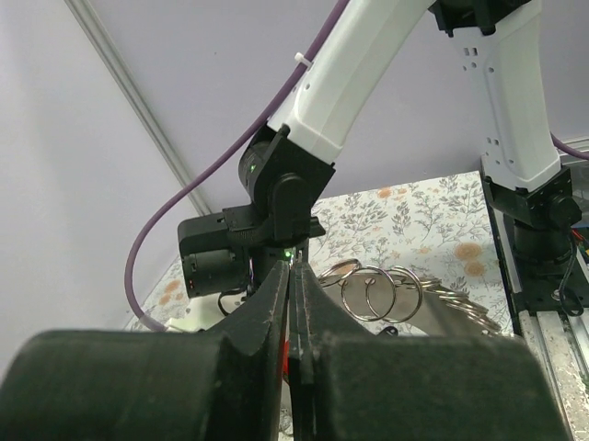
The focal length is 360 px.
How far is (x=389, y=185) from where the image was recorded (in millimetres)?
855

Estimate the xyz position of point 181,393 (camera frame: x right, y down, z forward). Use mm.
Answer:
(-10, 14, 30)

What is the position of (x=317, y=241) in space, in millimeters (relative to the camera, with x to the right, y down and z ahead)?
(41, 32, 731)

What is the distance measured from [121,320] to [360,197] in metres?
0.588

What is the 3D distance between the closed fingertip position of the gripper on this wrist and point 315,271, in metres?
0.513

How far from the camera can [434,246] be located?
0.592 meters

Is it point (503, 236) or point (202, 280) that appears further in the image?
point (503, 236)

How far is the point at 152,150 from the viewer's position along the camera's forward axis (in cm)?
91.5

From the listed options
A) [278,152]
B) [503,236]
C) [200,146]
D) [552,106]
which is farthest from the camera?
[200,146]

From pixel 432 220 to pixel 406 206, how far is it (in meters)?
0.075

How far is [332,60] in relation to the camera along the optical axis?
27.1cm

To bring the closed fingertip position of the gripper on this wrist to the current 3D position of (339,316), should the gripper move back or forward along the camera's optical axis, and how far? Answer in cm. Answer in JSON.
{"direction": "back", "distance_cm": 6.2}

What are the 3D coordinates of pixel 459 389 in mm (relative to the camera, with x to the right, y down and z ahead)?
(14, 14, 30)

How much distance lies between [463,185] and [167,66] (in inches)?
27.50

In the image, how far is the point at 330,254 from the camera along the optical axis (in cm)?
67.8

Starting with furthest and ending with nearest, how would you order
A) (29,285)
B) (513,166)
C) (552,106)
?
(552,106) > (29,285) > (513,166)

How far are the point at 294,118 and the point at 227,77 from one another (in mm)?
594

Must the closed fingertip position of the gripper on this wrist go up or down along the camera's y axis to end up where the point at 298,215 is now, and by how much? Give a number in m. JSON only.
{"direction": "up", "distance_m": 0.027}

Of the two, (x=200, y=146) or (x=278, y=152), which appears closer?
(x=278, y=152)

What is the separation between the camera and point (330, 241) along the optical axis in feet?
2.340

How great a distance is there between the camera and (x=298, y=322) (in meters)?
0.084

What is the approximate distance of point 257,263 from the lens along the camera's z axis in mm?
326

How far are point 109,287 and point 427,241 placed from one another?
646 millimetres

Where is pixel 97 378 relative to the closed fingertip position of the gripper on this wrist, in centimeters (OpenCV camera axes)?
(-1.3, -0.5, -11.9)

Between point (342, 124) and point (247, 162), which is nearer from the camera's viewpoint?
point (342, 124)

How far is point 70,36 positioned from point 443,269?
0.872m

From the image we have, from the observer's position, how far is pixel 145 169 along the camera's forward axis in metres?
0.887
